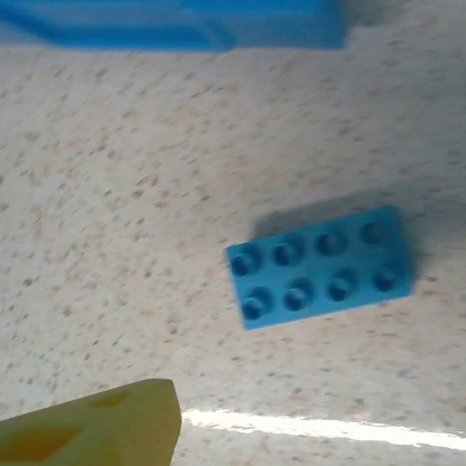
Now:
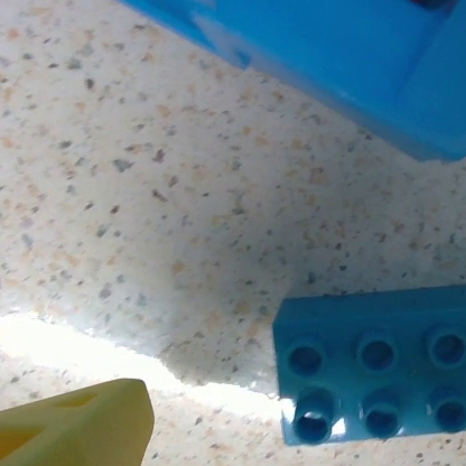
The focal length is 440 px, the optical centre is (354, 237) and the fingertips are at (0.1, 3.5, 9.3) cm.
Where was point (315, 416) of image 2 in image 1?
[255, 304]
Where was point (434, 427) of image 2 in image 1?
[331, 301]
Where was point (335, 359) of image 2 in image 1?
[259, 264]
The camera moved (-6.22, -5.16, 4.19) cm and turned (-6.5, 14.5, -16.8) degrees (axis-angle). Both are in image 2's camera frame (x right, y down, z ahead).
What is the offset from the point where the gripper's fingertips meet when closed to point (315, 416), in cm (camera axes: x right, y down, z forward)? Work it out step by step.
In image 1: (255, 304)
Lens distortion: small
Corrected for the turn = (255, 304) rotated by (6.5, -14.5, 16.8) degrees = (121, 207)
Shift in y = 207 - 416 = -209 px
Pixels from centre = 207 - 237 = -30 px
Depth = (focal length × move down - pixels from centre × move ahead) / shift = (440 × (-5.16) - (-30) × 4.19) / (-209) = (-2270.4 - (-125.7)) / (-209) = -2144.7 / (-209) = 10.3 cm
Right of the camera = (x - centre x) × depth / focal length = (315 - 354) × 10.3 / 440 = -0.9 cm
Down from the camera = (y - centre y) × depth / focal length = (416 - 237) × 10.3 / 440 = 4.2 cm
Offset = (right, down, depth) - fingertips = (-0.9, 4.2, 10.3) - (0.1, 3.5, 9.3) = (-1.0, 0.7, 1.0) cm
Between the fingers? maybe
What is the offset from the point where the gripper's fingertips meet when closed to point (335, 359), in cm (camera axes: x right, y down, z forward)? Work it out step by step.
In image 1: (259, 264)
Lens distortion: small
Corrected for the turn = (259, 264) rotated by (6.5, -14.5, 16.8) degrees = (137, 166)
Shift in x = 137 - 335 = -198 px
Pixels from centre = 137 - 354 = -217 px
Depth = (focal length × move right - pixels from centre × move ahead) / shift = (440 × (-6.22) - (-217) × 4.19) / (-198) = (-2736.8 - (-909.23)) / (-198) = -1827.57 / (-198) = 9.2 cm
Right of the camera = (x - centre x) × depth / focal length = (335 - 354) × 9.2 / 440 = -0.4 cm
Down from the camera = (y - centre y) × depth / focal length = (359 - 237) × 9.2 / 440 = 2.6 cm
Offset = (right, down, depth) - fingertips = (-0.4, 2.6, 9.2) - (0.1, 3.5, 9.3) = (-0.5, -0.9, -0.1) cm
Between the fingers? yes
